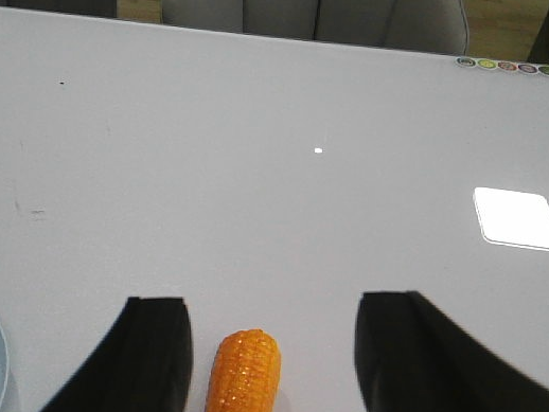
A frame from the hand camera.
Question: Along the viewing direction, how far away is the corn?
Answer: Around 0.313m

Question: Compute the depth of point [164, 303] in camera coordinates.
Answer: Around 0.107m

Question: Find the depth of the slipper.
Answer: I can't tell, because I don't see any slipper.

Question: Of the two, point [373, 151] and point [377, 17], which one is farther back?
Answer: Point [377, 17]

